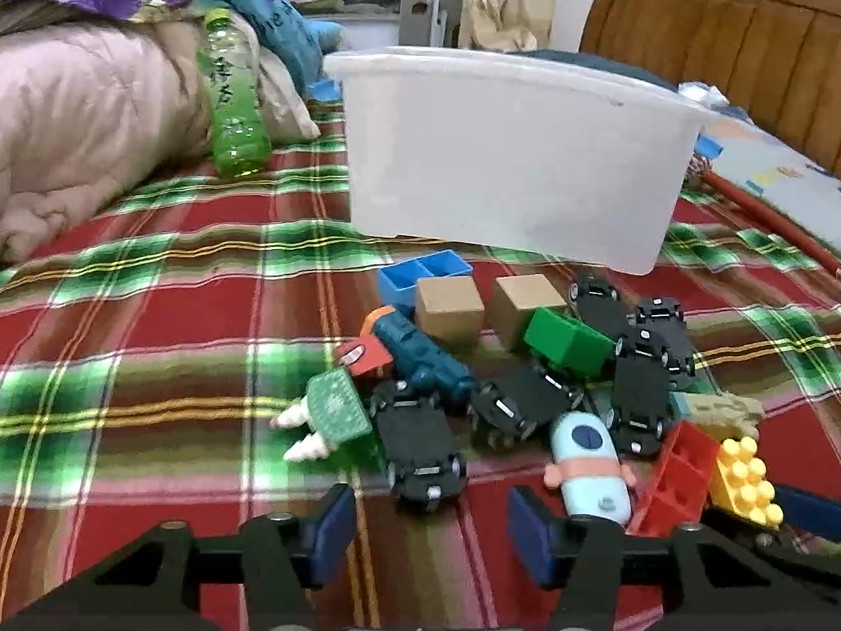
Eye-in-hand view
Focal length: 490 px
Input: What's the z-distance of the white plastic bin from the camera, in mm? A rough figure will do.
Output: 288 millimetres
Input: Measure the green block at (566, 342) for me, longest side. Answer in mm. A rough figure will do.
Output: 42 millimetres
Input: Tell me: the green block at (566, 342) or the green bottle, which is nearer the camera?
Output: The green block
